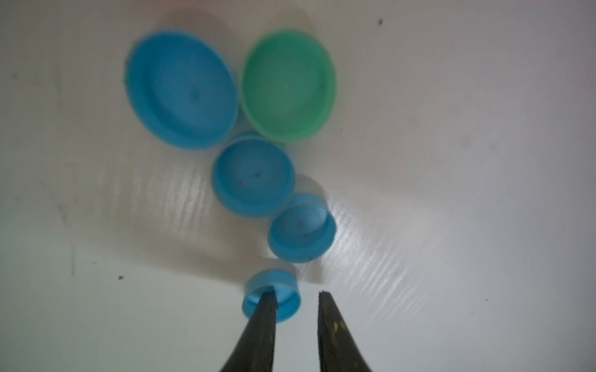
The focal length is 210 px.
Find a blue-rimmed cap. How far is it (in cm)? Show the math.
Pixel: (303, 229)
Edges: (278, 257), (326, 205)
Apparent size = √((326 − 278)² + (257 − 205)²) = 71 px
Actual size ≈ 2.8 cm
Distance from the camera = focal length × actual size ÷ apparent size = 210 × 2.8 ÷ 71 = 8.3 cm
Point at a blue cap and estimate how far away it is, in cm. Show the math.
Pixel: (178, 79)
Edges: (138, 118), (224, 61)
Apparent size = √((224 − 138)² + (118 − 61)²) = 103 px
Actual size ≈ 2.6 cm
Distance from the camera = focal length × actual size ÷ apparent size = 210 × 2.6 ÷ 103 = 5.3 cm
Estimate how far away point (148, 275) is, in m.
0.084
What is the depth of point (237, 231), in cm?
8.2
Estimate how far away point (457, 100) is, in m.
0.072
